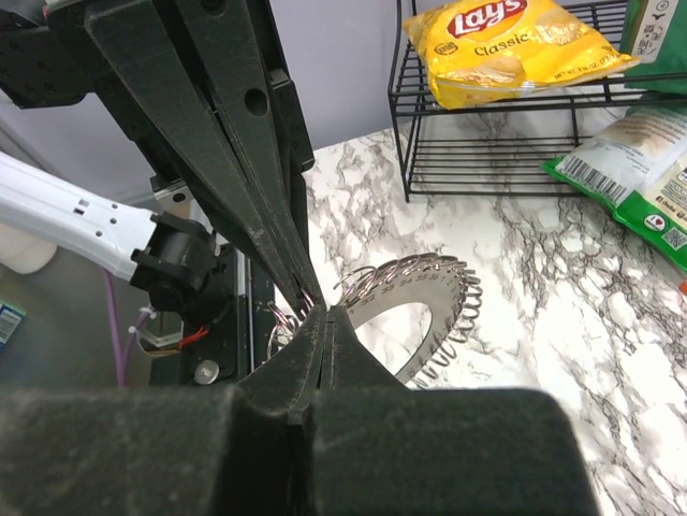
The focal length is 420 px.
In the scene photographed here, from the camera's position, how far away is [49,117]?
1.976ft

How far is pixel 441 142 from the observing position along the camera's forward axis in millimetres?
618

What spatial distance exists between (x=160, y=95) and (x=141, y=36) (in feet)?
0.058

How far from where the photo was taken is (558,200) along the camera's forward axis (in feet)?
1.703

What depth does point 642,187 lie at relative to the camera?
0.423 m

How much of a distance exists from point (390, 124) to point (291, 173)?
53.5 centimetres

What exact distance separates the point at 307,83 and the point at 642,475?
60.3cm

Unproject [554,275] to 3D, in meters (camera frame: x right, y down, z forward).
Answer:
(0.231, 0.017, 0.465)

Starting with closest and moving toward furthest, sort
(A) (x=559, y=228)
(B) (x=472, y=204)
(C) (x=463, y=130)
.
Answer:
(A) (x=559, y=228) < (B) (x=472, y=204) < (C) (x=463, y=130)

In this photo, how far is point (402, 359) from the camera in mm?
451

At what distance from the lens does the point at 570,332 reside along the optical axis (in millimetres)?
426

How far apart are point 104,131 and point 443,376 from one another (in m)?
0.601

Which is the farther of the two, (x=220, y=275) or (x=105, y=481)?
(x=220, y=275)

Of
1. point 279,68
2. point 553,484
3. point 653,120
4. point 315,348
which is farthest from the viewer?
point 653,120

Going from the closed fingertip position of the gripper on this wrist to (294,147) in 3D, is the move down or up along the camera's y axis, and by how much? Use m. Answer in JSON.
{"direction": "up", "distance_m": 0.073}

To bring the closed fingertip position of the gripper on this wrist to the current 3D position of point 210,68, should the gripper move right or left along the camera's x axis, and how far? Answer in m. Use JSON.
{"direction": "left", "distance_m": 0.039}

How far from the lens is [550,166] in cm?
48.5

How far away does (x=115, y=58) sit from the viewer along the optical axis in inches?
5.13

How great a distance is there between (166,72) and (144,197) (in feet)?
2.176

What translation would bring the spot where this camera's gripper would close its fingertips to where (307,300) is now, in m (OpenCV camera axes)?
(-0.009, -0.004, 0.013)

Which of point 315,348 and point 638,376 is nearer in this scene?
point 315,348

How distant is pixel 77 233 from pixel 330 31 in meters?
0.408

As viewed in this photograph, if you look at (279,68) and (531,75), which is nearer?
(279,68)

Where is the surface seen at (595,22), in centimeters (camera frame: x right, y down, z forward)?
(28.6, -27.3, 47.9)

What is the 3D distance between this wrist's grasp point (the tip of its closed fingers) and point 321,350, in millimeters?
48

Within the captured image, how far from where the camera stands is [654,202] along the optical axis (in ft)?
1.383

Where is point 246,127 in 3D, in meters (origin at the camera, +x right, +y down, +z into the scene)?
(-0.036, -0.047, 0.150)
